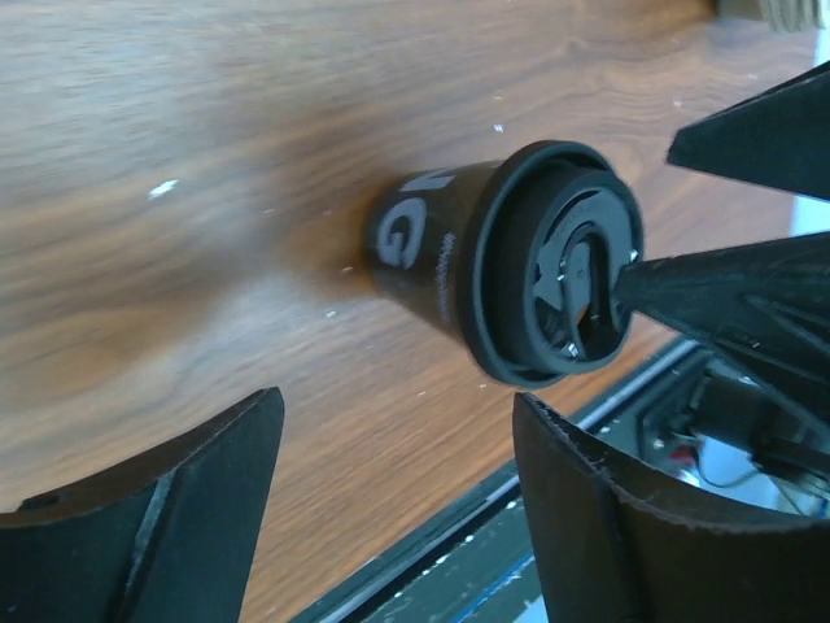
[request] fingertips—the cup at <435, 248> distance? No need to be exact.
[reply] approx. 61 mm
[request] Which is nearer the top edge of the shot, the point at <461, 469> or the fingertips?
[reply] the fingertips
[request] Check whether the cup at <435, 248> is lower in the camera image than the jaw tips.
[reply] no
